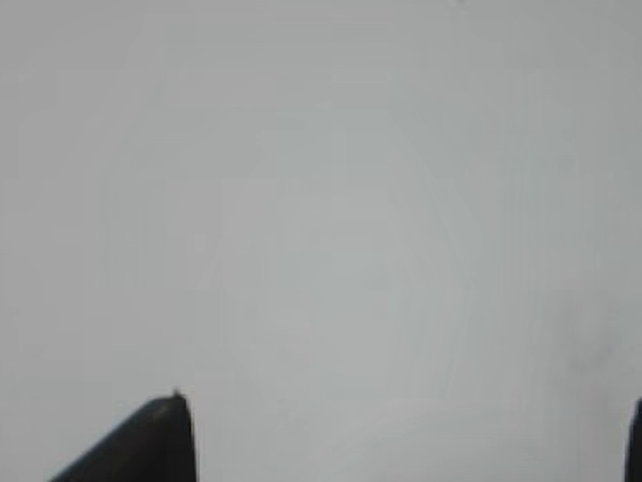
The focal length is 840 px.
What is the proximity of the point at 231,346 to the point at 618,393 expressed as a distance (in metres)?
0.141

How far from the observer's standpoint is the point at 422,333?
0.309 metres

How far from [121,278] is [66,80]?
0.301ft

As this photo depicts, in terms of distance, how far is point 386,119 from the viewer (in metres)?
0.338

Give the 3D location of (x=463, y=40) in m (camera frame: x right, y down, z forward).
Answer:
(0.059, -0.083, 0.345)

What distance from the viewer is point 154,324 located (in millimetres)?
325

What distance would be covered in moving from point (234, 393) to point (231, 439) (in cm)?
1.6

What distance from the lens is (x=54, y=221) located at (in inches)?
13.54

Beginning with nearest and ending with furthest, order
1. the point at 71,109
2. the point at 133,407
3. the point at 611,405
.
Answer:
the point at 611,405
the point at 133,407
the point at 71,109

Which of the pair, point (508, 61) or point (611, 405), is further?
point (508, 61)

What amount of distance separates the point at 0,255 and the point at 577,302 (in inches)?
8.72

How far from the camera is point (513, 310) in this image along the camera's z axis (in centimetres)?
30.7

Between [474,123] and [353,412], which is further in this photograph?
[474,123]

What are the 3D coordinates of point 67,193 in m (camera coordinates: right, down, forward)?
(-0.100, -0.019, 0.347)

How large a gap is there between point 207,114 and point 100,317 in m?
0.091

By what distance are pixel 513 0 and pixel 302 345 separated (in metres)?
0.167

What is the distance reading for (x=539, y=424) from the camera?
293mm

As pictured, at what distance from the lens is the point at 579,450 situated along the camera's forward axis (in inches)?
11.35

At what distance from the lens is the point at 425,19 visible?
0.350 m

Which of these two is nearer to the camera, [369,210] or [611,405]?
[611,405]

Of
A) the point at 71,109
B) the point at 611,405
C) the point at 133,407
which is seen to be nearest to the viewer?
the point at 611,405

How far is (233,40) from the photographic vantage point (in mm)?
359

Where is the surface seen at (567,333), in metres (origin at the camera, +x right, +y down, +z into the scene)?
(0.089, 0.033, 0.301)
